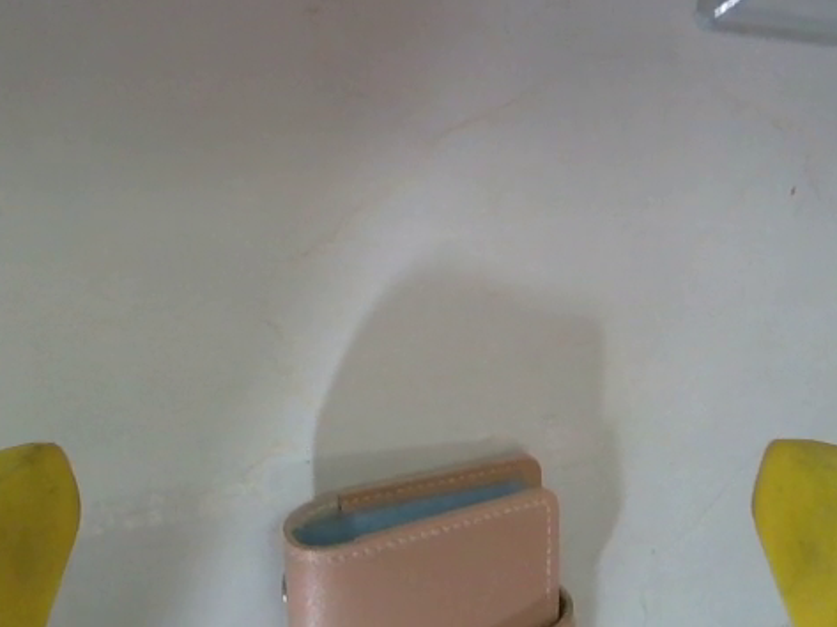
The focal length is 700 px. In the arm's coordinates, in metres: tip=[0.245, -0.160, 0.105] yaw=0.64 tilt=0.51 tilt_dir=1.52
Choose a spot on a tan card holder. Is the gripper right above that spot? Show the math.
Tan card holder: pixel (443, 557)
Going straight down, the gripper lands at: (293, 336)
Gap right in the image ≈ 0.033 m
Gap up in the image ≈ -0.056 m
Image right, in the arm's axes = (cos(yaw), sin(yaw)) = (cos(0.64), sin(0.64)) = (0.802, 0.597)
Image up, in the arm's axes = (-sin(yaw), cos(yaw)) = (-0.597, 0.802)
Move = gap right · image right + gap up · image up = 0.033 · (0.802, 0.597) + (-0.056) · (-0.597, 0.802) = (0.060, -0.025) m
Goal = tip + move = (0.245, -0.160) + (0.060, -0.025) = (0.305, -0.185) m
Distance to move = √(0.060² + (-0.025)²) = 0.065 m
Lined up (within 0.02 m)? 0.065 ≥ 0.02, so no
